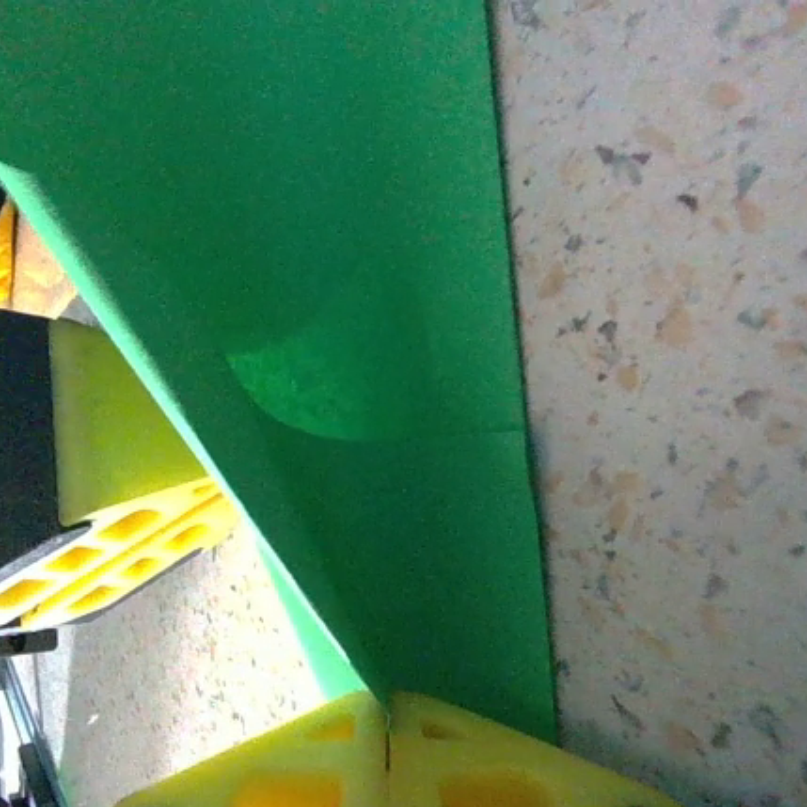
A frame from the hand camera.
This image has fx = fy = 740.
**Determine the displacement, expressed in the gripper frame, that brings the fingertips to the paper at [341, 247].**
I'd say 7 mm to the left, 54 mm up and 33 mm forward.

